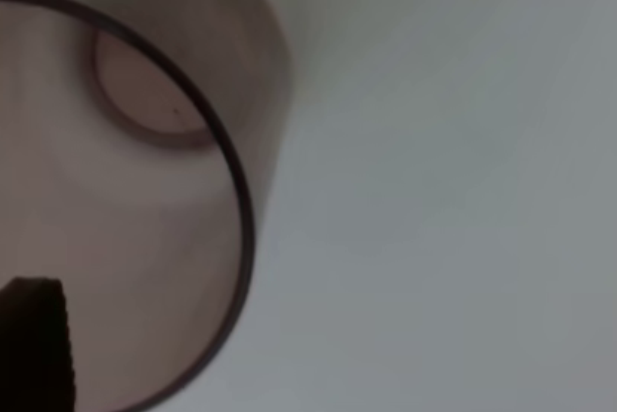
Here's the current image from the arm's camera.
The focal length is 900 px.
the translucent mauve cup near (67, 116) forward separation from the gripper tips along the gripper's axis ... 4 inches
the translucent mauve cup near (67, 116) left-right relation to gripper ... left
